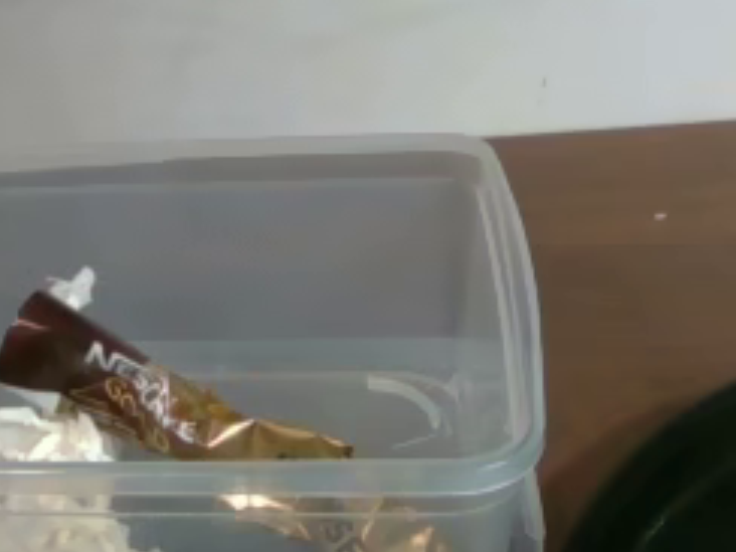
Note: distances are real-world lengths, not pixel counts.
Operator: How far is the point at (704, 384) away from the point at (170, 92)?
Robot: 0.362 m
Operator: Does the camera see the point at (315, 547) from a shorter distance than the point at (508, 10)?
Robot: yes
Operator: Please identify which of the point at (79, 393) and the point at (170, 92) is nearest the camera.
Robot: the point at (79, 393)
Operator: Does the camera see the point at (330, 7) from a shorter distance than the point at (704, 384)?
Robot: no
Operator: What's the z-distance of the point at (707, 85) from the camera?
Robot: 0.626 m
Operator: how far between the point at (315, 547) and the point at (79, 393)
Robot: 0.120 m
